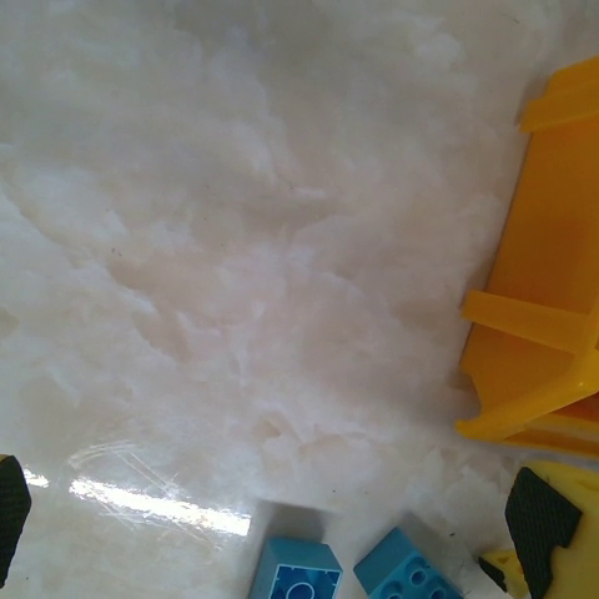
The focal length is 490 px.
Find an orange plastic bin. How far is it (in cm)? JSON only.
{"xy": [589, 209], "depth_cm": 18.1}
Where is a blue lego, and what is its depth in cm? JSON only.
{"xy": [396, 573], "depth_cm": 23.1}
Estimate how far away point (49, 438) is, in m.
0.205
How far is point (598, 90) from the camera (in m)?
0.185
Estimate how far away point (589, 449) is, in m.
0.221
